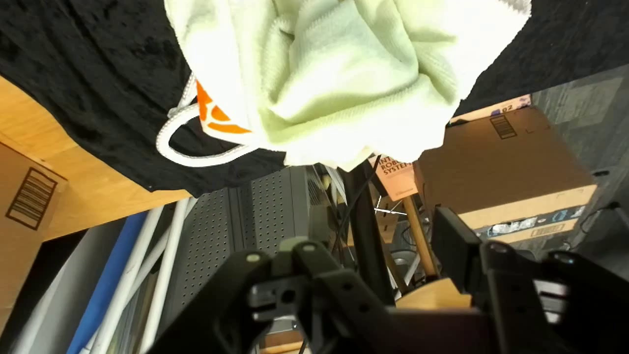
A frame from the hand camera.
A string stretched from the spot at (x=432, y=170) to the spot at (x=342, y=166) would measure 62.2 cm.
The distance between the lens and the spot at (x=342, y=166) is 36.1 cm.
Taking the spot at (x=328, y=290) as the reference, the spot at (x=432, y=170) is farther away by 82.7 cm.
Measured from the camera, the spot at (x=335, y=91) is 25.1 cm away.
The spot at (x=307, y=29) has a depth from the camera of 23.8 cm.
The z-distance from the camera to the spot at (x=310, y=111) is 25.8 cm.
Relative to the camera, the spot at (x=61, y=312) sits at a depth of 110.9 cm.
